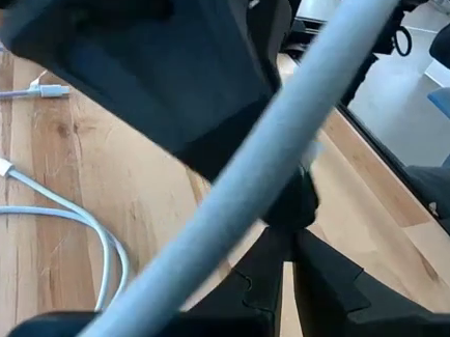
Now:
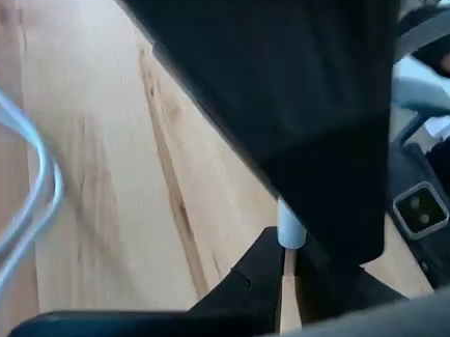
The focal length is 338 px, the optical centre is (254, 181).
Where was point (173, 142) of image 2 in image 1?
hidden
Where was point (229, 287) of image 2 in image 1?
on the gripper
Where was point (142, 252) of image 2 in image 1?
hidden
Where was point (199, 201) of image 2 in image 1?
hidden
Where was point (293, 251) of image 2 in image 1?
on the gripper
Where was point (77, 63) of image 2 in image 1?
[124, 157]
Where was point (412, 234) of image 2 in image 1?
out of view
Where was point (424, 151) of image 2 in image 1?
out of view
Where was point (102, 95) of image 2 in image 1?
[147, 181]
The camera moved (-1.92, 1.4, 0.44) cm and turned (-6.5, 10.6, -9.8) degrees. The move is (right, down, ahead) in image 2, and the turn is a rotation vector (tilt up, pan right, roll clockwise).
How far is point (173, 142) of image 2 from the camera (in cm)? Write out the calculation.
In image 1: hidden, so can't triangulate
Depth by eye ≈ 25.3 cm
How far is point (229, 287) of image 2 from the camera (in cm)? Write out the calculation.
In image 1: it moves with the camera, so can't triangulate
Depth by eye ≈ 6.5 cm
